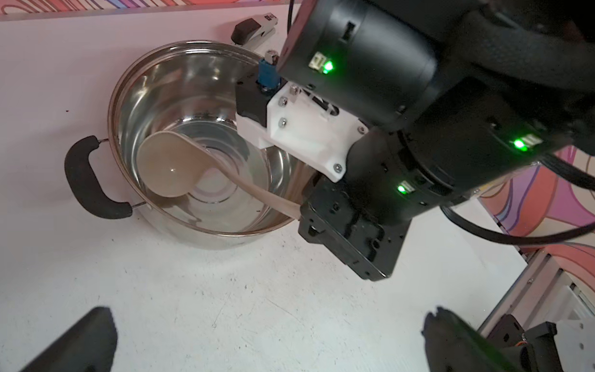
The surface at (35, 158) and the surface at (340, 370) sit about 44.9 centimetres from each other.
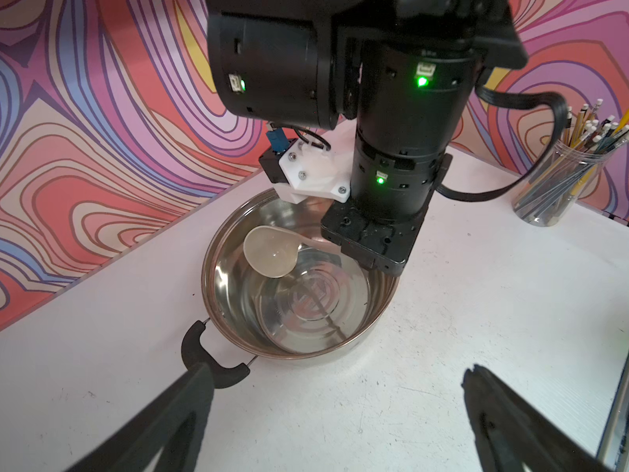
The surface at (84, 146) and the surface at (582, 81) sit about 86.4 centimetres from each other.
